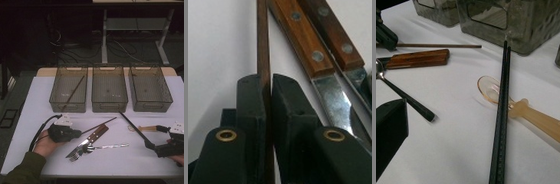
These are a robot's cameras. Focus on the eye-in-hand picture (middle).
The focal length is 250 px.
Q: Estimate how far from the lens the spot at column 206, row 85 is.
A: 12.1 centimetres
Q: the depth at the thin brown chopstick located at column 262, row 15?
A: 12.0 centimetres
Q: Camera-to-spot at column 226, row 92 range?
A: 12.2 centimetres
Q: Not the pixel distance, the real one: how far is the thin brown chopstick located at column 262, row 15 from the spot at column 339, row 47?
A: 4.4 centimetres
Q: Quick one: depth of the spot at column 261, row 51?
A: 11.2 centimetres
